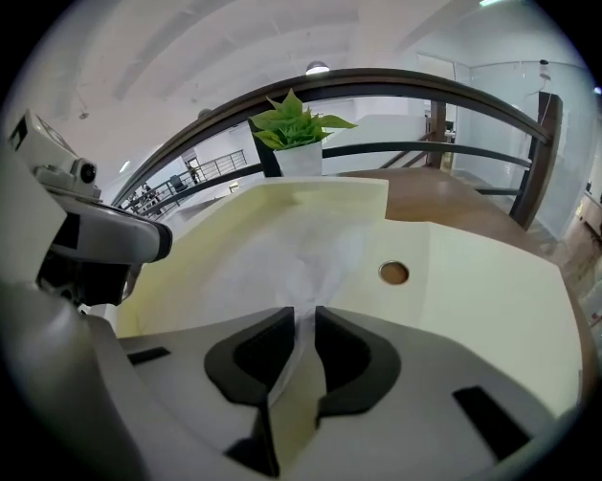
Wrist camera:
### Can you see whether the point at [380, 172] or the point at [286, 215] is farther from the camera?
point at [380, 172]

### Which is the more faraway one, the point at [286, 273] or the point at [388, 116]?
point at [388, 116]

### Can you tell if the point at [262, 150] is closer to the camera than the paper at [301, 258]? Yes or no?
no

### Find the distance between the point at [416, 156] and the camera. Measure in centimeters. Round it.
144

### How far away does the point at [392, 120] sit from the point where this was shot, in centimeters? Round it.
133

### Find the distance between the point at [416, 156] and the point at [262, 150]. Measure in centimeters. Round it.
213

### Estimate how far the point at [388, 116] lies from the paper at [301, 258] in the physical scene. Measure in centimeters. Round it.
228

